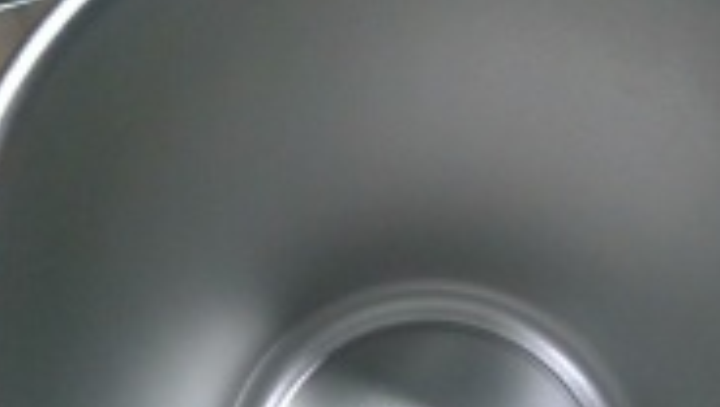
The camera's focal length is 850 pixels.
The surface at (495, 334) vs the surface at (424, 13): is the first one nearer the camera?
no

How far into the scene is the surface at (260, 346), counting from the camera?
Roughly 11.0 centimeters.

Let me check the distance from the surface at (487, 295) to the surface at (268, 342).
It's about 3.1 centimeters.

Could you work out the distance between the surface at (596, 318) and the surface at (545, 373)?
I get 1.2 centimeters.

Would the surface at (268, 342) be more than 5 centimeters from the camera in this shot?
yes

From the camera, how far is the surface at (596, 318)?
The camera is 11.1 centimeters from the surface at (596, 318).

